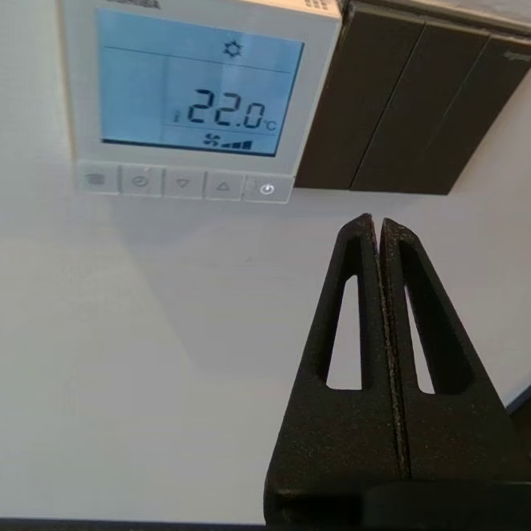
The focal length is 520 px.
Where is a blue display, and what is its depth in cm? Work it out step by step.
Position in the image: (197, 79)
Opposite edges: (99, 74), (287, 106)
Apparent size = √((287 − 99)² + (106 − 74)²) = 191 px
Actual size ≈ 6.2 cm
Depth = focal length × actual size / apparent size = 520 × 6.2 / 191 = 16.9 cm
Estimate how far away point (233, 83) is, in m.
0.17
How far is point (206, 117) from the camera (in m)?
0.18
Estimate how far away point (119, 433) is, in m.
0.39
